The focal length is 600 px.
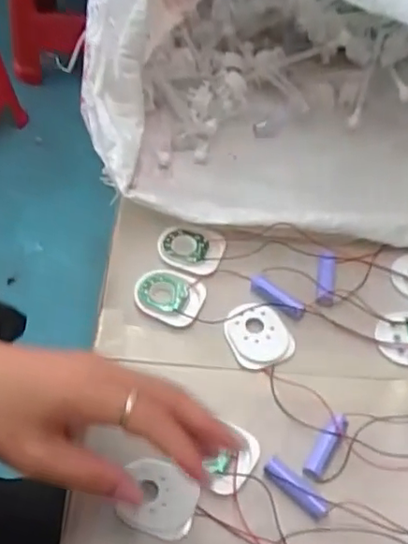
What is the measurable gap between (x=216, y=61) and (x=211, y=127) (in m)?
0.116

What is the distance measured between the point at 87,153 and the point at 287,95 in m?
1.452

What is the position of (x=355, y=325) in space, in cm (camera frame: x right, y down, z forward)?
(12.4, 4.4, 49.4)

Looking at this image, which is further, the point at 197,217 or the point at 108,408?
the point at 197,217

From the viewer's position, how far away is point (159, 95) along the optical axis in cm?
65.2

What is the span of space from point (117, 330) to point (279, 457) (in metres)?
0.163

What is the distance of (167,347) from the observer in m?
0.478

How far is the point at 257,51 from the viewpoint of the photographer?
69.0cm

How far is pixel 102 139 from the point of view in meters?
0.523

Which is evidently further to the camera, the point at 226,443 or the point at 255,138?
the point at 255,138

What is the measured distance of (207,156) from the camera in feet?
2.010

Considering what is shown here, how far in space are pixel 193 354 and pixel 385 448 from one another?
15.7 cm

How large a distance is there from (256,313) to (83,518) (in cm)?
20.7

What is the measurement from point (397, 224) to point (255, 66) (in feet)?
0.827

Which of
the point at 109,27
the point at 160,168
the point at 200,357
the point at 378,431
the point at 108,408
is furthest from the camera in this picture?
the point at 160,168

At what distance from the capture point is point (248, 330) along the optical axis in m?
0.485

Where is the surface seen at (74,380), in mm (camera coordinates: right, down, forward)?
(-71, 60, 322)

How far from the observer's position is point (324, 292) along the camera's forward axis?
50.2cm

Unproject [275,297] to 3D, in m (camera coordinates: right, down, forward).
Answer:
(0.060, 0.021, 0.503)

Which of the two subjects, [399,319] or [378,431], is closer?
[378,431]

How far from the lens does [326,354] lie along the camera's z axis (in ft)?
1.579

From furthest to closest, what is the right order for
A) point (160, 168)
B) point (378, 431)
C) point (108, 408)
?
1. point (160, 168)
2. point (378, 431)
3. point (108, 408)

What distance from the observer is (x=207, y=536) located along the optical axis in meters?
0.388
